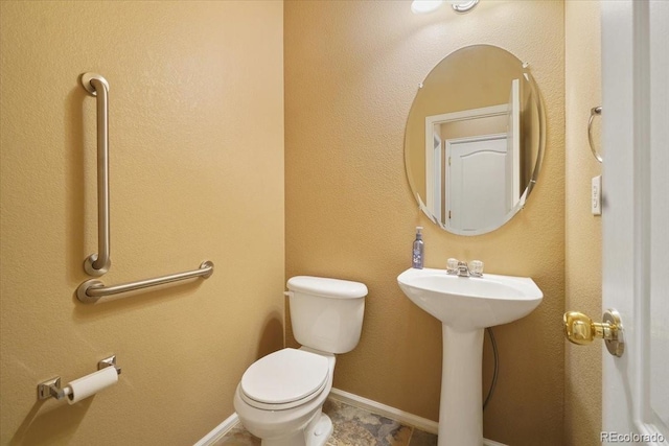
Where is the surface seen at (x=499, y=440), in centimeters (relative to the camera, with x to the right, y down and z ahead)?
(78, 103, 133)

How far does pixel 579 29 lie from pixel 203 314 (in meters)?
1.91

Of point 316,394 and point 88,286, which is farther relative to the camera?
point 316,394

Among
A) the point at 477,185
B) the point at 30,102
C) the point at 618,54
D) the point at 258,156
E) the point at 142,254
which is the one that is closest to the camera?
the point at 618,54

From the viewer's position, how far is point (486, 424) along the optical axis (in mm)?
1348

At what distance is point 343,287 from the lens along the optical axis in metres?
1.48

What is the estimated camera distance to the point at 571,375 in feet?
3.67

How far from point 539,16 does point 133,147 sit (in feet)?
5.85

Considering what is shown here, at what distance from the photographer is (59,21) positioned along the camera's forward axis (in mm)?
891

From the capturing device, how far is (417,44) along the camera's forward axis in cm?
146

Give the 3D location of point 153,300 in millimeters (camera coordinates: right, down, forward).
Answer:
(-743, 317, 1146)

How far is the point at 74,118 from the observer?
926 millimetres

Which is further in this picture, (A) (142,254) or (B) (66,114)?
(A) (142,254)

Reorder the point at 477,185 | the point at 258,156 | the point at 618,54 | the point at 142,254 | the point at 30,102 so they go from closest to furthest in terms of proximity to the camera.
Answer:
the point at 618,54, the point at 30,102, the point at 142,254, the point at 477,185, the point at 258,156

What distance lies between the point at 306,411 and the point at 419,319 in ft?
2.39

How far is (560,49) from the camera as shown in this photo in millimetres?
1192

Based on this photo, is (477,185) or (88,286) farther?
(477,185)

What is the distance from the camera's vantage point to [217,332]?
1411 millimetres

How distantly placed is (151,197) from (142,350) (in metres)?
0.61

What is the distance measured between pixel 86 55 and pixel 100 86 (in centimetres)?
13

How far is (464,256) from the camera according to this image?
1.38 m

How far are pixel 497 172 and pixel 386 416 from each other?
1.43 m

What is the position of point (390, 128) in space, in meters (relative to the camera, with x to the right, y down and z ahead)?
(0.31, -0.52, 1.54)
